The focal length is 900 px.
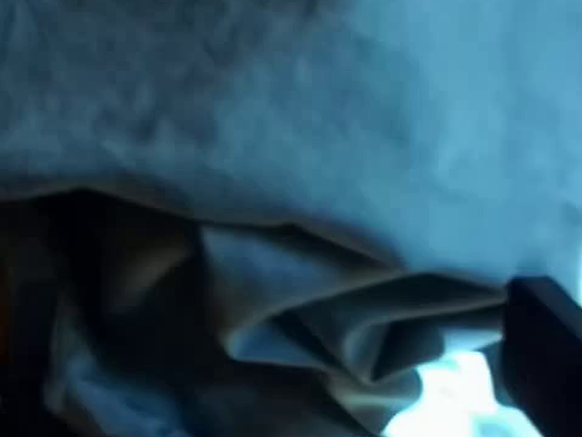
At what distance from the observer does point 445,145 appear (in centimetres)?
19.6

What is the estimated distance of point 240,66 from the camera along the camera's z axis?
19.6cm

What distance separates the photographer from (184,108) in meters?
0.197

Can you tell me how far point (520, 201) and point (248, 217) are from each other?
5.7 centimetres

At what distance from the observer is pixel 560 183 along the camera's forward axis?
207 millimetres

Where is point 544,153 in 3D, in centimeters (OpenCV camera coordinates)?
(5.3, -1.4, 20.6)

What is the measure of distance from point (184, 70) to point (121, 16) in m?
0.021

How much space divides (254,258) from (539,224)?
0.199 feet

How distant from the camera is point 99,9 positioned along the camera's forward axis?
0.669ft

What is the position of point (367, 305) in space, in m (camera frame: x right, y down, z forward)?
(0.017, 0.020, 0.211)

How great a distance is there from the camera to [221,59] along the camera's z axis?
0.649 ft

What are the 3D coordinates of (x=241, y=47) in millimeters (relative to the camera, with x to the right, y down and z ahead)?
(-11, -38, 197)

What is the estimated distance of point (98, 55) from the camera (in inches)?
7.98

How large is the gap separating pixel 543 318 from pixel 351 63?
0.218 ft

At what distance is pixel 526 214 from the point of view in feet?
0.669

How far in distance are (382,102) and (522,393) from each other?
0.065 metres

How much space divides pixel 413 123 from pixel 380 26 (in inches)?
0.84

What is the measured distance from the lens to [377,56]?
0.631 feet
